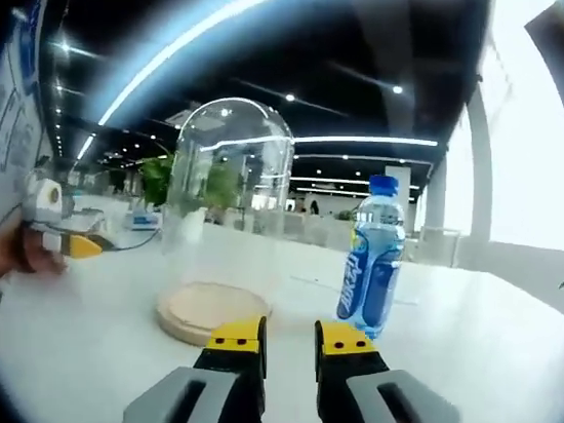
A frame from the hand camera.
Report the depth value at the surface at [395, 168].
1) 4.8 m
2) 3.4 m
1
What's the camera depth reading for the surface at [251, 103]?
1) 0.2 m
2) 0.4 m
1
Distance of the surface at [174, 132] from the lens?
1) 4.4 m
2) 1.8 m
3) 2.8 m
1
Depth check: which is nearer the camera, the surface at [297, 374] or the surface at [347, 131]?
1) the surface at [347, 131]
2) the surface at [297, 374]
2
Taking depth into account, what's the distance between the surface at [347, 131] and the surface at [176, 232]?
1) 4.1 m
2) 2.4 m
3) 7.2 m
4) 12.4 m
1
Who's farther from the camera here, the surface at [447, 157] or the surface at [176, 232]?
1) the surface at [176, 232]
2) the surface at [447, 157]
2
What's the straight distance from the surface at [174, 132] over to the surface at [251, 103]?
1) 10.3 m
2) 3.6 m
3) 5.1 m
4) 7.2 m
3
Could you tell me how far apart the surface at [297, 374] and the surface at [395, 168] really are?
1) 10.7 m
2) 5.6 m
2
